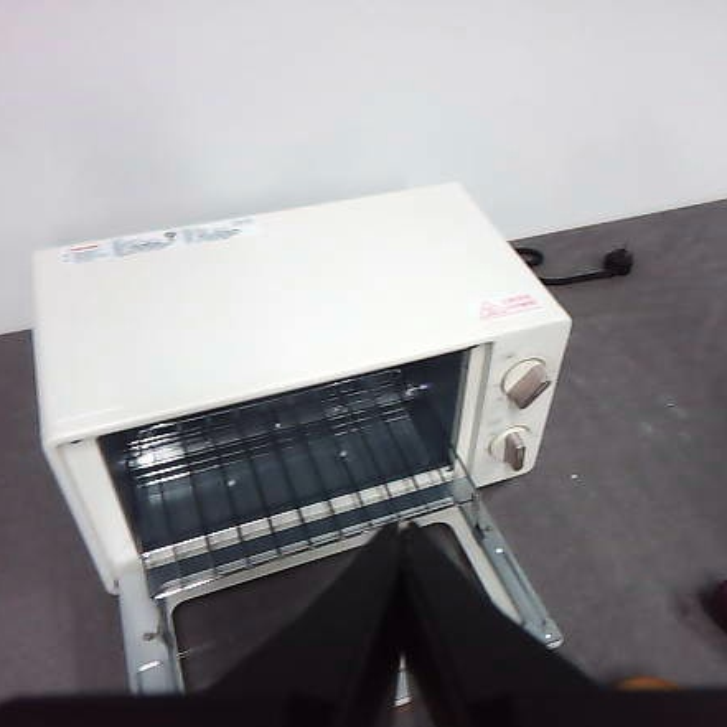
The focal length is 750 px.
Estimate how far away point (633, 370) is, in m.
0.813
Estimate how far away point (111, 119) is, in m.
0.710
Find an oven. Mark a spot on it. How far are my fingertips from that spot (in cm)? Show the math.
Where the fingertips would meet: pixel (406, 576), depth ≈ 12.3 cm
Oven: pixel (276, 386), depth ≈ 47.9 cm
Ahead = object depth − fingertip depth = 47.9 − 12.3 = 35.6 cm
Right of the fingertips ≈ -8.1 cm
Down from the fingertips ≈ -3.6 cm
Distance = √(ahead² + right² + down²) = √(35.6² + (-8.1)² + (-3.6)²) = 36.7 cm
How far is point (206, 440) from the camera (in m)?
0.665
